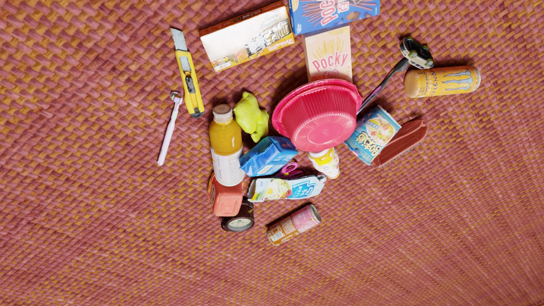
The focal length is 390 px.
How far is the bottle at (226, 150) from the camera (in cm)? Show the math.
Endpoints: (224, 103), (229, 186)
Physical span ≈ 17.4 cm
Span in pixels = √((229 - 224)² + (186 - 103)²) = 83 px
Depth = focal length × physical span / span in pixels = 390 × 17.4 / 83 = 81.8 cm
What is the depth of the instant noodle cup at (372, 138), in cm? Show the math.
Endpoints: (388, 113), (354, 154)
Physical span ≈ 11.9 cm
Span in pixels = √((388 - 354)² + (154 - 113)²) = 53 px
Depth = focal length × physical span / span in pixels = 390 × 11.9 / 53 = 87.6 cm
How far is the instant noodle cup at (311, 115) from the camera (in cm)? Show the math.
Endpoints: (272, 115), (356, 115)
Physical span ≈ 17.3 cm
Span in pixels = 356 - 272 = 84 px
Depth = focal length × physical span / span in pixels = 390 × 17.3 / 84 = 80.3 cm
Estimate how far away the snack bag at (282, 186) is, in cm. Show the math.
Endpoints: (248, 189), (324, 185)
Physical span ≈ 18.8 cm
Span in pixels = √((324 - 248)² + (189 - 185)²) = 76 px
Depth = focal length × physical span / span in pixels = 390 × 18.8 / 76 = 96.5 cm
